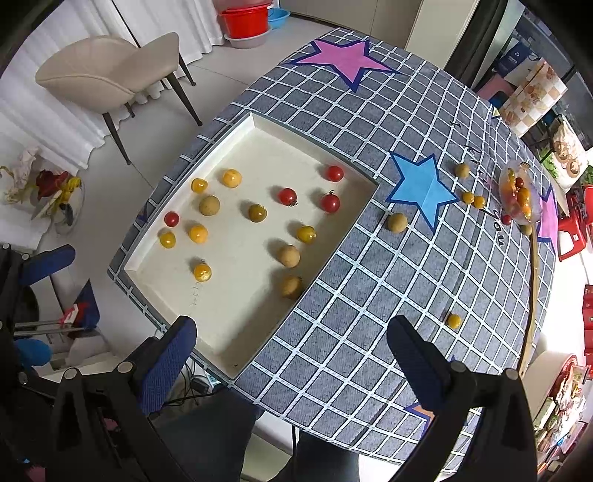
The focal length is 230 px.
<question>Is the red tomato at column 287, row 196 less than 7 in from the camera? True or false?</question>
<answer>False.</answer>
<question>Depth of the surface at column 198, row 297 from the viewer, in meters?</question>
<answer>0.267 m, roughly.</answer>
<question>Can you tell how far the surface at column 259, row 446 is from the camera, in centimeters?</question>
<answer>About 52.2 cm from the camera.</answer>
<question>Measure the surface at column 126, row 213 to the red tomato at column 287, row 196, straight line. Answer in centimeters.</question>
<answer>Around 101.5 cm.</answer>
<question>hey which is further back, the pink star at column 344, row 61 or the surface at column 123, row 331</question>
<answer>The surface at column 123, row 331 is deeper.</answer>
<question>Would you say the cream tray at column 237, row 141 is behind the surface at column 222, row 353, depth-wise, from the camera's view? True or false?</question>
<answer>True.</answer>
